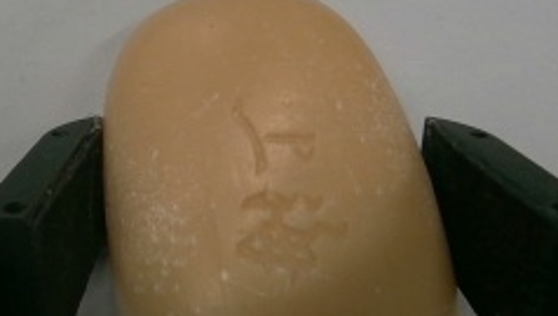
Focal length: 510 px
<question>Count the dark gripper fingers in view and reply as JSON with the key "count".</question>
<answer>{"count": 2}</answer>
<question>Quick one: depth of the spot at pixel 378,115 (mm)?</question>
<answer>83mm, roughly.</answer>
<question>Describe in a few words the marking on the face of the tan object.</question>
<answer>engraved characters</answer>
<question>Quick check: how far is the tan oval soap bar at 275,204 from the spot at pixel 289,207 (mm)?</question>
<answer>Roughly 2mm.</answer>
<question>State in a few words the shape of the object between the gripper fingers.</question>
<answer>rounded oval</answer>
